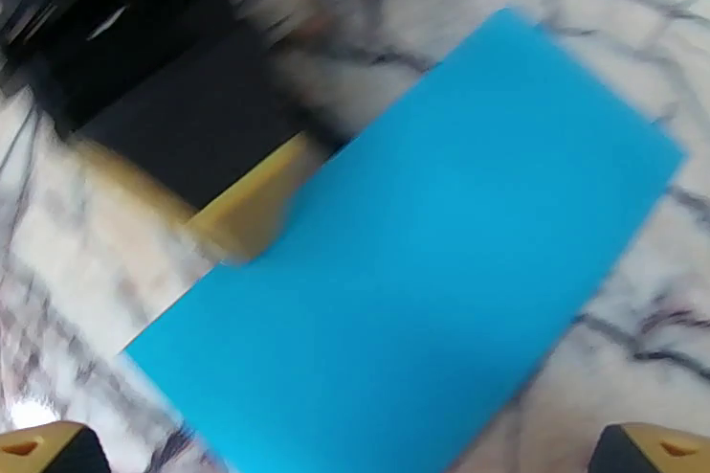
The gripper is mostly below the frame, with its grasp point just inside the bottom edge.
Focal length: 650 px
the paper at pixel <423, 270> L/R of the gripper: Right
lens-to-paper at pixel <423, 270> distance: 21.8 cm
